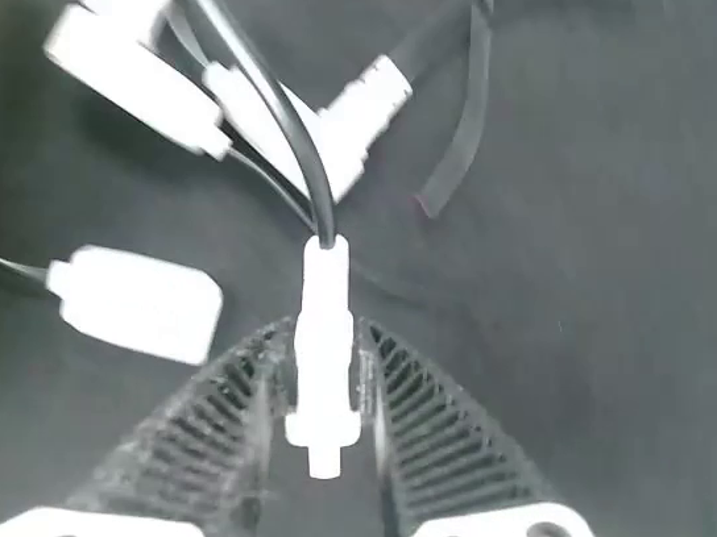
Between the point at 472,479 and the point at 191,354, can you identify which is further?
the point at 191,354

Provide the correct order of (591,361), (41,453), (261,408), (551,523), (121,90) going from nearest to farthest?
(551,523), (261,408), (121,90), (41,453), (591,361)

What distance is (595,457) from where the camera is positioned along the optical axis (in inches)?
11.20

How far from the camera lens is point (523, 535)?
0.250 feet

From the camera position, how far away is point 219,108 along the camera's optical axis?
223 mm

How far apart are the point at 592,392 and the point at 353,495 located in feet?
0.393

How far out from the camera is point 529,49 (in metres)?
0.259

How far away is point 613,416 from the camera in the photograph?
28.5 cm

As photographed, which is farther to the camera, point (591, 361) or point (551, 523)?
point (591, 361)

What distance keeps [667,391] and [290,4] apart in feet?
0.805

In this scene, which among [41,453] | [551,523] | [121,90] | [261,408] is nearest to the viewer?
[551,523]

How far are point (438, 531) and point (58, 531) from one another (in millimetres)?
47

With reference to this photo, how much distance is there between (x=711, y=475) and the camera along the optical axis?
0.297 metres

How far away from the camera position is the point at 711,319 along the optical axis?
289 millimetres

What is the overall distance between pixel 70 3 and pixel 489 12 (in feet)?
0.546

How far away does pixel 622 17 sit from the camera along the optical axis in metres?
0.264

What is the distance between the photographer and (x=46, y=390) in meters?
0.235

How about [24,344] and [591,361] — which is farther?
[591,361]

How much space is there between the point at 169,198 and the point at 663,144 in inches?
8.65

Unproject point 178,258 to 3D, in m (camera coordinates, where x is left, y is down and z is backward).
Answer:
(0.072, -0.004, -0.240)

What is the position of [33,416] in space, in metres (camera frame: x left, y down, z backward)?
(0.126, 0.058, -0.235)

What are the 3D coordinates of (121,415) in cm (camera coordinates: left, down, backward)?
(9.5, 5.9, -24.1)

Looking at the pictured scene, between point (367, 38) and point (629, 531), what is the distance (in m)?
0.259
